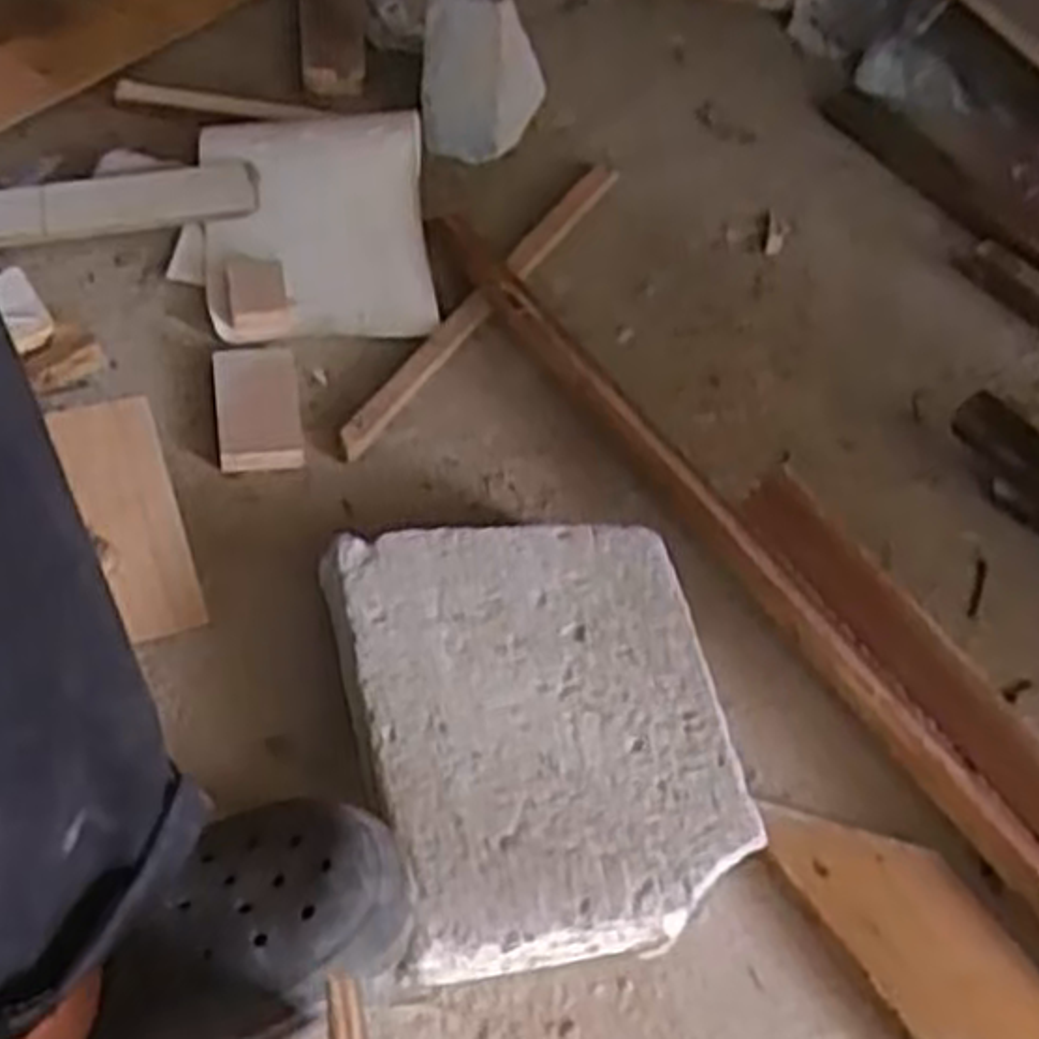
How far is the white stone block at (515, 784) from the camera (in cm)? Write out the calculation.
Endpoints: (503, 525), (596, 959)
Physical size ≈ 25.5 cm
Size in the image = √((596 - 503)² + (959 - 525)²) = 444 px
Focal length ≈ 1340 px
Distance = focal length × physical size / size in the image = 1340 × 25.5 / 444 = 77.0 cm
